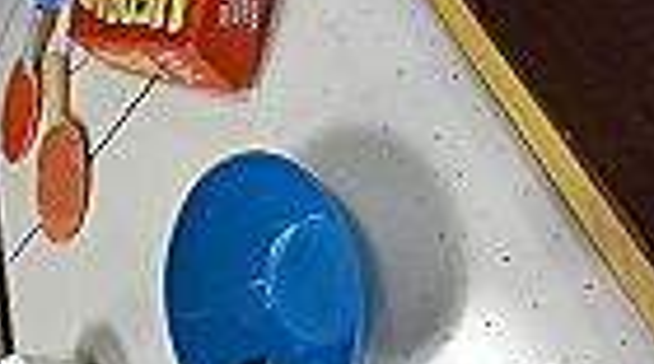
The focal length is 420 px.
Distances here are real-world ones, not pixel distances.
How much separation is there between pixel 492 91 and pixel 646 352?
0.13 metres

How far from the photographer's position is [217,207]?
27.3 centimetres

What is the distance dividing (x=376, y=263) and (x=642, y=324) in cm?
12.8

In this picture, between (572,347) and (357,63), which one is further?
(357,63)

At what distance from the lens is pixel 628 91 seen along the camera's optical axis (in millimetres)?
793

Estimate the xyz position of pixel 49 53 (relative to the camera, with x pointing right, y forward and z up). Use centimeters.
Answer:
(-36.6, 57.2, 17.0)

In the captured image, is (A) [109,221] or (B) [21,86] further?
(B) [21,86]

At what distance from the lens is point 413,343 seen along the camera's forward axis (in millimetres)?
230

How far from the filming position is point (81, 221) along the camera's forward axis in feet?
1.70

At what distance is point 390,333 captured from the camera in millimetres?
240

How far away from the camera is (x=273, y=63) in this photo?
32.0 centimetres

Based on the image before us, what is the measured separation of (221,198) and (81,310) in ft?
1.16

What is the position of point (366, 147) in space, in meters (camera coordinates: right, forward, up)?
(0.025, 0.261, 0.022)

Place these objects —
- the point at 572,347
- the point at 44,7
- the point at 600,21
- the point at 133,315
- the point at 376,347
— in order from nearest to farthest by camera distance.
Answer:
the point at 572,347 → the point at 376,347 → the point at 133,315 → the point at 44,7 → the point at 600,21

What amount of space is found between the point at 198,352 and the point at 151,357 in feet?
0.57

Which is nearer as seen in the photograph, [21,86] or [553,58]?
[21,86]

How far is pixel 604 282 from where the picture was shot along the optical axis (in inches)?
6.93

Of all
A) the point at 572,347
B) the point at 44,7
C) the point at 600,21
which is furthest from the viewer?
the point at 600,21

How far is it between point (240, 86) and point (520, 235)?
22.1 cm

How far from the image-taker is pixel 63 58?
1.863 feet

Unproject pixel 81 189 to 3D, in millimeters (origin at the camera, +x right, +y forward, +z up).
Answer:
(-292, 513, -9)

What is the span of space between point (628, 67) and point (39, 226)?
1043 millimetres

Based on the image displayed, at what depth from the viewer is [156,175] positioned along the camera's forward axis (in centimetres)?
41.8
